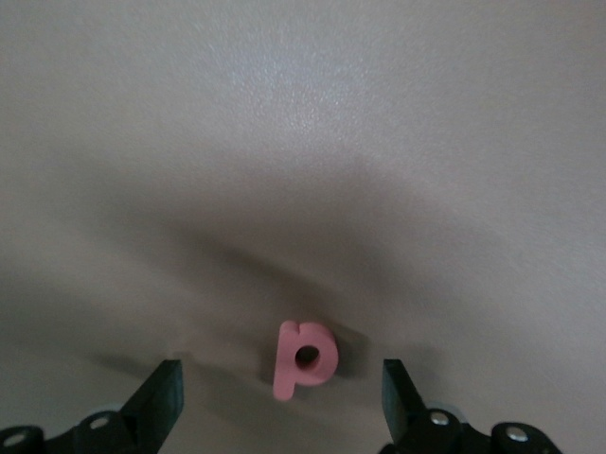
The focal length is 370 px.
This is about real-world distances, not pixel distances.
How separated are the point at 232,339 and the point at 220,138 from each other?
8.2cm

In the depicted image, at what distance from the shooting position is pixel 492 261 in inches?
5.85

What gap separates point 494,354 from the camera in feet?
0.516

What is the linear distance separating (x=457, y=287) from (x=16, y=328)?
7.24 inches

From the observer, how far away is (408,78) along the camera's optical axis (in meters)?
0.133

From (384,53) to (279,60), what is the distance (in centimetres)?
3.8

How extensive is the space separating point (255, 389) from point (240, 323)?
31 millimetres

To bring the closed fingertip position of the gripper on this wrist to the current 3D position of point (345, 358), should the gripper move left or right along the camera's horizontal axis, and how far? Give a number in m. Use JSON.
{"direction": "right", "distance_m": 0.027}

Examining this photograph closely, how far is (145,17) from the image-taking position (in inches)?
5.02

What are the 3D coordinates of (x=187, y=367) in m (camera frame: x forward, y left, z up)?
(0.157, 0.051, -0.058)

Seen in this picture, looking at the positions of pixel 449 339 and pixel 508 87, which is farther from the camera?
pixel 449 339

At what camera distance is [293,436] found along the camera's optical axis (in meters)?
0.165

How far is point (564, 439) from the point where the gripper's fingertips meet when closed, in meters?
0.133

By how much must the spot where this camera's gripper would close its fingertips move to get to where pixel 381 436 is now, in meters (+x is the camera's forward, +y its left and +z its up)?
(0.001, -0.044, -0.031)

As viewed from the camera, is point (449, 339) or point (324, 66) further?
point (449, 339)

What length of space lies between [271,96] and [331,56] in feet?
0.085

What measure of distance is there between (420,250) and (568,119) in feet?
0.241

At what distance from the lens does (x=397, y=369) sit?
13.9cm

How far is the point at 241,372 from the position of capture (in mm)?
158

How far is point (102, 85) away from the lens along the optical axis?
0.433 feet

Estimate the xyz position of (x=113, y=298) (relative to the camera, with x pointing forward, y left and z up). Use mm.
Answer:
(149, 79, -28)

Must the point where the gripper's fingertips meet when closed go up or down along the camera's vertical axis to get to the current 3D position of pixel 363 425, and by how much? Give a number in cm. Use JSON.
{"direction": "down", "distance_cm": 2.5}

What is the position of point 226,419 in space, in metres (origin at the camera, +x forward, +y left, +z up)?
(0.162, 0.035, -0.084)

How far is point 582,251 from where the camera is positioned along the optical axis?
0.148 metres

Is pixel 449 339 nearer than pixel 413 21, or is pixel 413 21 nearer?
pixel 413 21
